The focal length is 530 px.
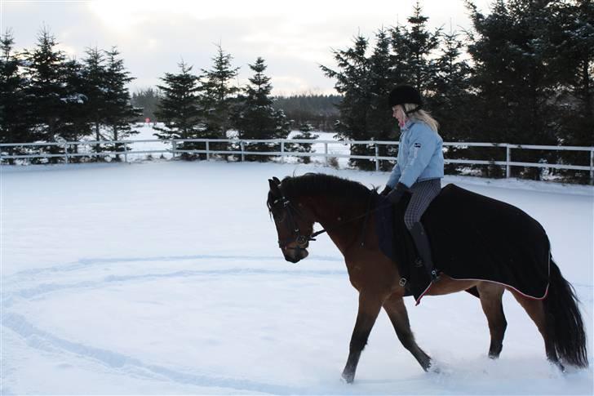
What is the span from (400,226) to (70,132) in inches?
1004

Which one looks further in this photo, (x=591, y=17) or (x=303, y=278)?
(x=591, y=17)

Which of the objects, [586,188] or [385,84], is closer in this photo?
[586,188]

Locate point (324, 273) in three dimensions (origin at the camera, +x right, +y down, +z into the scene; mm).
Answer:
(381, 1057, 7422)

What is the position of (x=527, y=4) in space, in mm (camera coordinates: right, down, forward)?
(6566, -5508, 15180)

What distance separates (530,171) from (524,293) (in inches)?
475

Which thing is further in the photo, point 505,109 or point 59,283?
point 505,109

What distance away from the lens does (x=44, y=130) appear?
84.3 feet

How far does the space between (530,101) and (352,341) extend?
1312cm

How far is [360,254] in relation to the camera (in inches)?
166

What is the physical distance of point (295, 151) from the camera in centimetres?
2406

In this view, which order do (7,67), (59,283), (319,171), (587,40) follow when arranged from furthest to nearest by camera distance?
(7,67), (319,171), (587,40), (59,283)

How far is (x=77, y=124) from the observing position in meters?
26.2

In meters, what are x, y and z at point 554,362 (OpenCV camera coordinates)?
(1.99, 1.28, 4.13)

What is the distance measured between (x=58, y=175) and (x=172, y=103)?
26.9 ft

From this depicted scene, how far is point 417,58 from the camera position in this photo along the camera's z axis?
19172mm

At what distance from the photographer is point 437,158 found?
13.7 feet

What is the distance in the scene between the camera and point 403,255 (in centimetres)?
412

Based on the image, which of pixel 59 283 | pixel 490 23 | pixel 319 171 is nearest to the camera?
pixel 59 283

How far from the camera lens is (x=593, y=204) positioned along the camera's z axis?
11594 millimetres

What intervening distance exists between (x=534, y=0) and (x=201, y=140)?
1402 centimetres

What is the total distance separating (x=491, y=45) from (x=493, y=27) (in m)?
0.49

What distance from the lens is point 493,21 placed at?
15219mm
